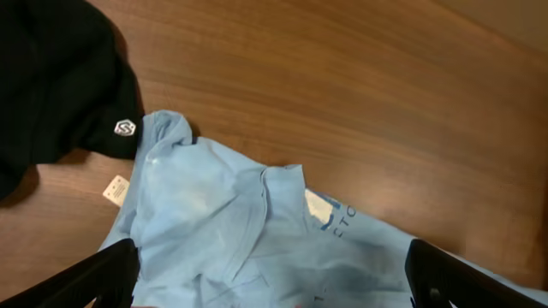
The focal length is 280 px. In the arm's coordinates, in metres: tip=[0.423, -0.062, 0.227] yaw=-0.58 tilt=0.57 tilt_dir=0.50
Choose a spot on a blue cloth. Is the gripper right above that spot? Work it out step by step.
Blue cloth: at (246, 245)
Spot straight below the gripper: (214, 190)
Offset right in the picture: about 0.037 m
Offset up in the picture: about -0.063 m
Picture right, in the arm's axes = (cos(yaw), sin(yaw)) = (cos(-0.58), sin(-0.58)) = (0.836, -0.548)
Picture up, in the arm's axes = (-sin(yaw), cos(yaw)) = (0.548, 0.836)
Move = offset right * picture right + offset up * picture up = 0.037 * (0.836, -0.548) + (-0.063) * (0.548, 0.836) = (-0.004, -0.073) m
Target = tip + move = (0.423, -0.062) + (-0.004, -0.073) = (0.419, -0.135) m
Distance to move = sqrt((-0.004)^2 + (-0.073)^2) = 0.073 m
Lined up (within 0.02 m)? 0.073 >= 0.02, so no
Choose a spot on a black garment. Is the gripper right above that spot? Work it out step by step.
Black garment: at (69, 88)
Spot straight below the gripper: (214, 190)
Offset right in the picture: about -0.138 m
Offset up in the picture: about 0.100 m
Picture right, in the arm's axes = (cos(yaw), sin(yaw)) = (cos(-0.58), sin(-0.58)) = (0.836, -0.548)
Picture up, in the arm's axes = (-sin(yaw), cos(yaw)) = (0.548, 0.836)
Move = offset right * picture right + offset up * picture up = -0.138 * (0.836, -0.548) + 0.100 * (0.548, 0.836) = (-0.061, 0.159) m
Target = tip + move = (0.423, -0.062) + (-0.061, 0.159) = (0.362, 0.097) m
Distance to move = sqrt((-0.061)^2 + 0.159^2) = 0.170 m
Lined up (within 0.02 m)? 0.170 >= 0.02, so no
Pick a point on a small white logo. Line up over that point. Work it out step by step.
Small white logo: at (124, 129)
Spot straight below the gripper: (214, 190)
Offset right in the picture: about -0.093 m
Offset up in the picture: about 0.065 m
Picture right, in the arm's axes = (cos(yaw), sin(yaw)) = (cos(-0.58), sin(-0.58)) = (0.836, -0.548)
Picture up, in the arm's axes = (-sin(yaw), cos(yaw)) = (0.548, 0.836)
Move = offset right * picture right + offset up * picture up = -0.093 * (0.836, -0.548) + 0.065 * (0.548, 0.836) = (-0.042, 0.105) m
Target = tip + move = (0.423, -0.062) + (-0.042, 0.105) = (0.381, 0.043) m
Distance to move = sqrt((-0.042)^2 + 0.105^2) = 0.113 m
Already lined up (within 0.02 m)? 0.113 >= 0.02, so no
